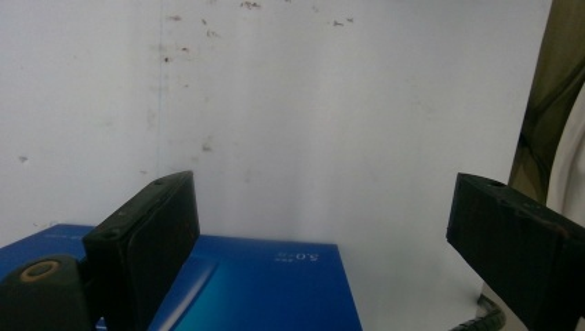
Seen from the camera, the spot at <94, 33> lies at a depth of 0.233 m.
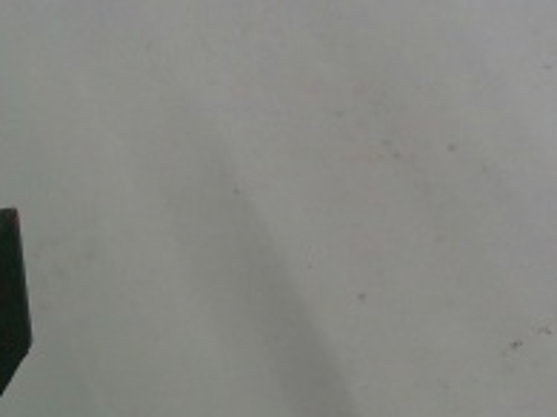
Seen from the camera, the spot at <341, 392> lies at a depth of 0.218 m.
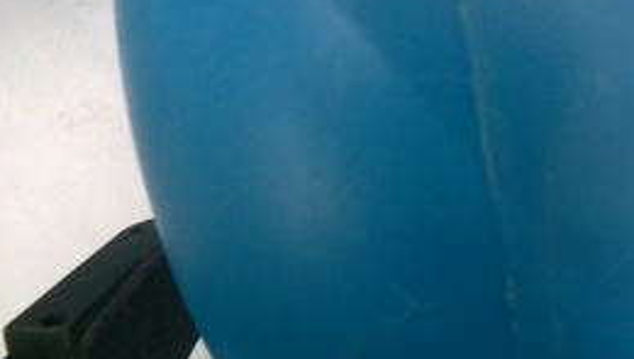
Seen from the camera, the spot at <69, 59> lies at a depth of 0.268 m.
